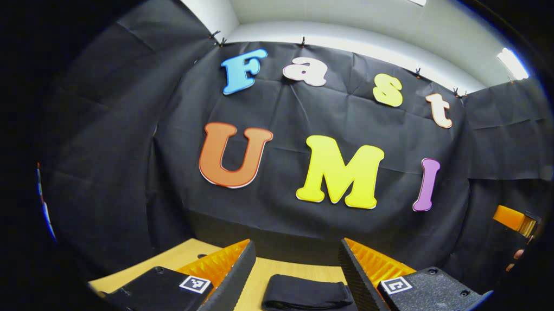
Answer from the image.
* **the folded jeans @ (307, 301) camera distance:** 33.1 cm
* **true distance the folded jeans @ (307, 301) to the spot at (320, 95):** 91.0 cm
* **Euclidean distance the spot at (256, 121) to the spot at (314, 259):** 72.0 cm
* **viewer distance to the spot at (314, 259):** 59.9 cm
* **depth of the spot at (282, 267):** 56.3 cm
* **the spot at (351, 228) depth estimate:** 58.6 cm
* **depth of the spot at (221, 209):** 65.6 cm
